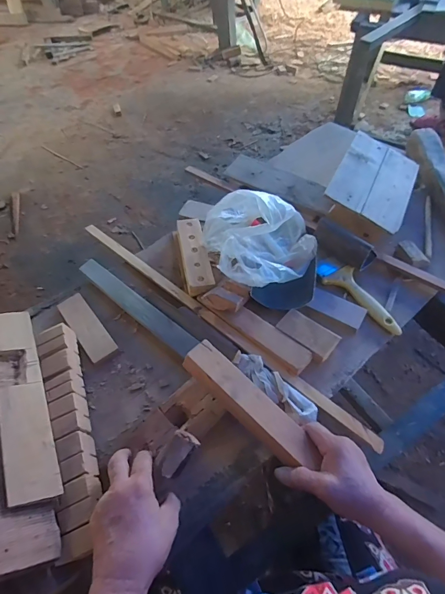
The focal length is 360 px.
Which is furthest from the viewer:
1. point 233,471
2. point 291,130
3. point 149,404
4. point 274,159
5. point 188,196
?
point 291,130

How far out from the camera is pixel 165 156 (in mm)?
2156

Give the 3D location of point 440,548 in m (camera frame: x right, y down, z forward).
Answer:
(0.209, 0.241, 0.346)

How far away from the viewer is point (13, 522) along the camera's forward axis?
1.204ft

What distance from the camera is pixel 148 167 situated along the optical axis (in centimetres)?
210.0

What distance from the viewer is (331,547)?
466 millimetres

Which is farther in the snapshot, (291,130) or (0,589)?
(291,130)

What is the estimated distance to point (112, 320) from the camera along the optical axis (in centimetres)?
59.4

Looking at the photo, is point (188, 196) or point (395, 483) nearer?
point (395, 483)

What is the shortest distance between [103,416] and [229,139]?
7.027 feet

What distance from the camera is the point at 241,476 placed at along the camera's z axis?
0.449m

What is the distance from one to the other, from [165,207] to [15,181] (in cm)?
94.7

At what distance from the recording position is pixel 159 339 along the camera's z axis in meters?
0.559

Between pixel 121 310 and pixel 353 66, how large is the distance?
184.3 cm

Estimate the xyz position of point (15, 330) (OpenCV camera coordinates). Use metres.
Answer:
(-0.304, 0.050, 0.532)

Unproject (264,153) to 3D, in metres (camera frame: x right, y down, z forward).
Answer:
(0.249, -0.851, 2.140)

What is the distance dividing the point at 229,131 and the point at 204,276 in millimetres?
2039

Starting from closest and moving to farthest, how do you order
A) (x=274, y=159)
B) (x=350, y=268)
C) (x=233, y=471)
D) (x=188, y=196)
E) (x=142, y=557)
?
(x=142, y=557), (x=233, y=471), (x=350, y=268), (x=274, y=159), (x=188, y=196)

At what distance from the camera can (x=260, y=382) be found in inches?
19.58

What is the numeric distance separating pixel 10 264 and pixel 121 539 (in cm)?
165.3

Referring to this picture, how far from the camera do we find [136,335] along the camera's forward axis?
573mm

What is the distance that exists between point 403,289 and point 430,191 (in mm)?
270
